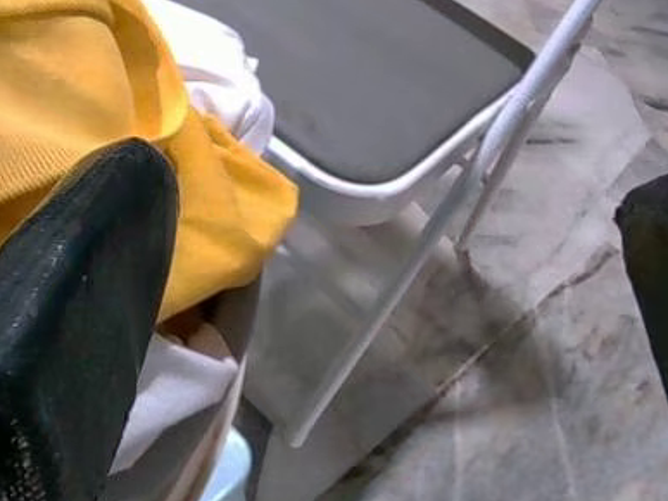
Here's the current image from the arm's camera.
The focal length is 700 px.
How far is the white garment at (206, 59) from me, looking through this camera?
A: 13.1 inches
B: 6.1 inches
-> A
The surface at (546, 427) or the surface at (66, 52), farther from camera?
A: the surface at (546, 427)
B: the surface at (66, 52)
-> A
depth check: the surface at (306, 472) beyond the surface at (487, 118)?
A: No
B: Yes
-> B
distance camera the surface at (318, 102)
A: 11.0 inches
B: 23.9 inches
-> B
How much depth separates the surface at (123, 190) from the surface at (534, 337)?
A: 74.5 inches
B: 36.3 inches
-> B
